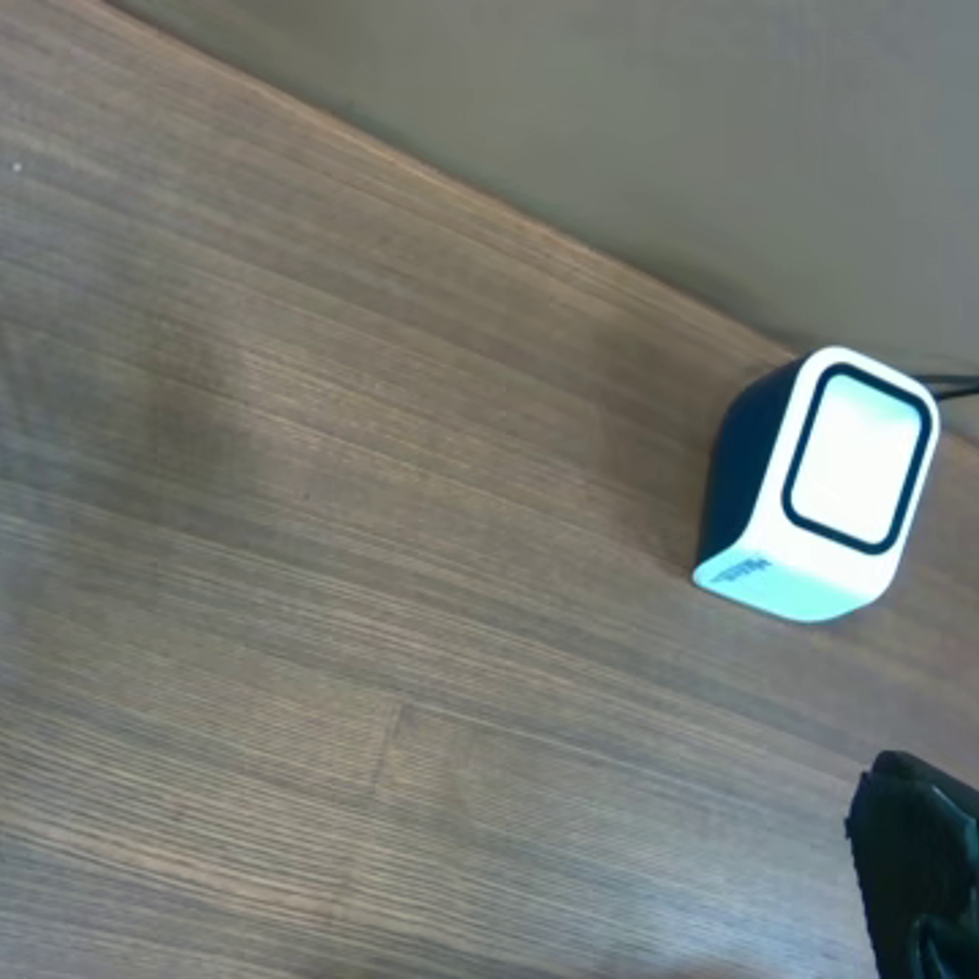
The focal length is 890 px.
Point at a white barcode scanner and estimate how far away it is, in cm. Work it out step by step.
Position in the image: (828, 444)
Edges: (773, 614), (855, 352)
Size in the image = √((855 − 773)² + (614 − 352)²) = 275 px
True size ≈ 14.1 cm
Distance = focal length × true size / size in the image = 890 × 14.1 / 275 = 45.6 cm
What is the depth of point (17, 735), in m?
0.347
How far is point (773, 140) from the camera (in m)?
0.418
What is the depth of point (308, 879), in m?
0.368
